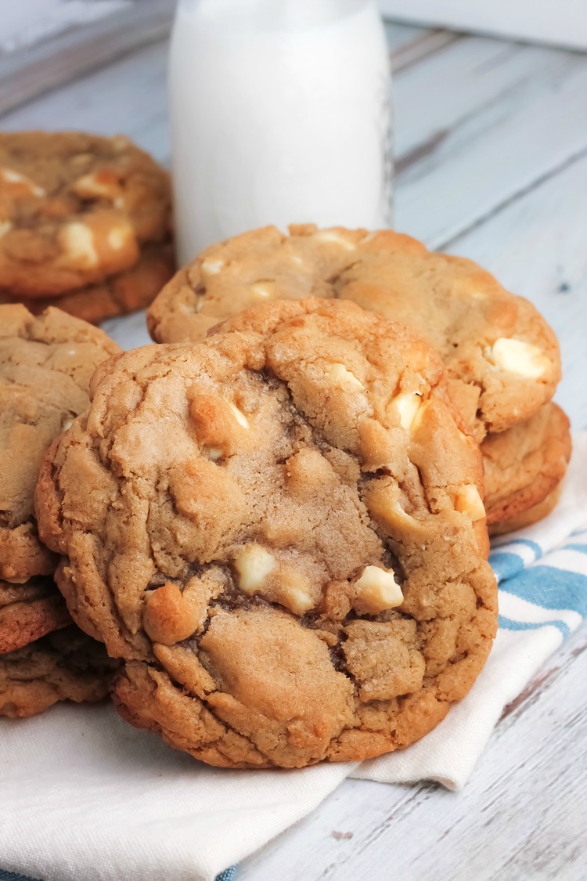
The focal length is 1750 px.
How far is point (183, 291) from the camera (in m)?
0.406
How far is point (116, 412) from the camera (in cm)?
34.1
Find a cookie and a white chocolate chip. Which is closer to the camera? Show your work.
Cookie: at (276, 536), depth ≈ 33.9 cm
White chocolate chip: at (518, 358), depth ≈ 38.4 cm
Compare the depths: 33.9 < 38.4
Answer: cookie
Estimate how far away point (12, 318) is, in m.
0.397
